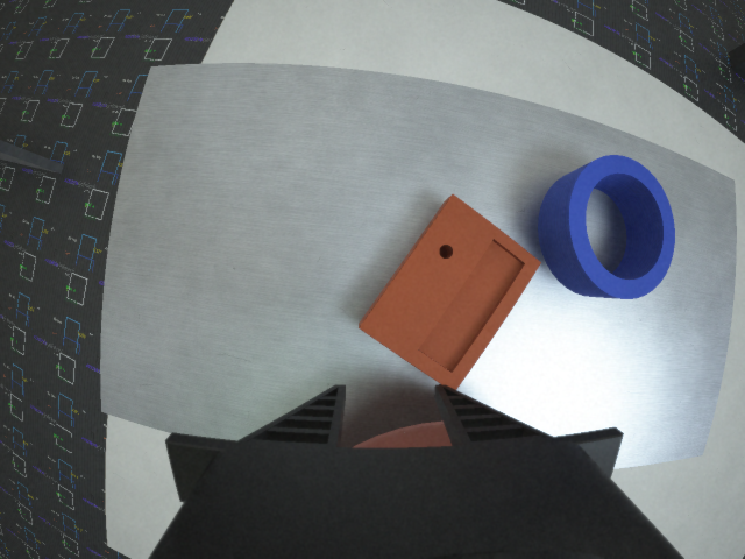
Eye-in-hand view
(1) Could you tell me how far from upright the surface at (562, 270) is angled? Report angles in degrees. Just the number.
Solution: 0
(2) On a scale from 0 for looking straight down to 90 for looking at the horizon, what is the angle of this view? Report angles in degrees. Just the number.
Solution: 2
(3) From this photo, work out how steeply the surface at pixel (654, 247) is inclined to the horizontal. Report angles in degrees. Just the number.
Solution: 90
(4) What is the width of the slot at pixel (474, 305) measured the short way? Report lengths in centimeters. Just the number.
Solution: 2.8
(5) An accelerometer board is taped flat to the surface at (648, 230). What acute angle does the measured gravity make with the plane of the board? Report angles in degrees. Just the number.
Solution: 0
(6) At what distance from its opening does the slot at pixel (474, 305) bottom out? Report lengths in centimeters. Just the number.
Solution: 0.5
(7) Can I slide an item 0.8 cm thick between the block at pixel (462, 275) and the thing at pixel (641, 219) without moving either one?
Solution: Yes
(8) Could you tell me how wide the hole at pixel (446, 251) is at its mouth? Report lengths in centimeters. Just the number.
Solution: 0.9
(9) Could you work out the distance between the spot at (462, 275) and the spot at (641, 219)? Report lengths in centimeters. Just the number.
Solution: 16.3
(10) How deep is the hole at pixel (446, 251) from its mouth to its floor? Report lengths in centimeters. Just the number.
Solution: 1.6
